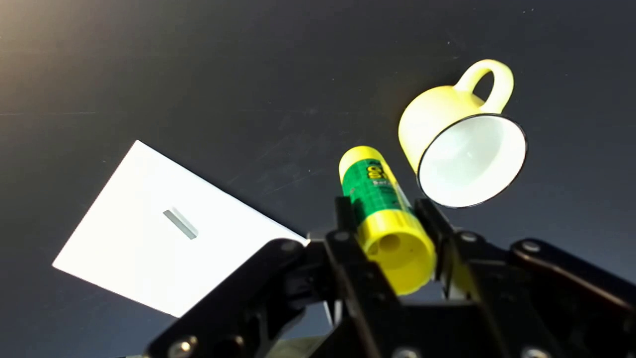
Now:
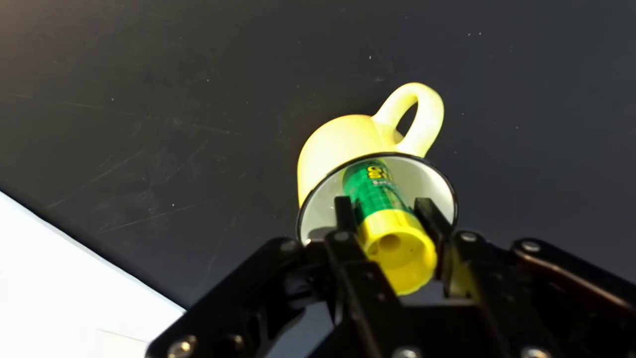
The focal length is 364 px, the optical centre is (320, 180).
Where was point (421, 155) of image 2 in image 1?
[498, 111]
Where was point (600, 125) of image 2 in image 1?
out of view
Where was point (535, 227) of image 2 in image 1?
[587, 151]
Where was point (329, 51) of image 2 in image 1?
[417, 43]
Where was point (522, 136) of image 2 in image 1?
[572, 81]
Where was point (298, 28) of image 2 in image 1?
[395, 31]
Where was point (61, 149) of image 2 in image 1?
[236, 142]
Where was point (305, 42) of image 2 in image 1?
[400, 40]
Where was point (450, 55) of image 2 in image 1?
[510, 30]
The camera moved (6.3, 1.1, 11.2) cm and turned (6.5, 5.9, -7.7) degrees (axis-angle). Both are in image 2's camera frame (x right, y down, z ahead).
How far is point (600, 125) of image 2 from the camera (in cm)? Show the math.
Same point in image 1: out of view, so can't triangulate
Estimated depth ≈ 29.9 cm
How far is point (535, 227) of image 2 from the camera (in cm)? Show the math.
Same point in image 1: (587, 151)
Lens distortion: small
With the camera's turn undone = (587, 151) rotated by (-6.5, -5.9, 7.7) degrees = (533, 224)
Disparity in y = 224 - 227 = -3 px, too small to triangulate
Estimated depth ≈ 34.4 cm
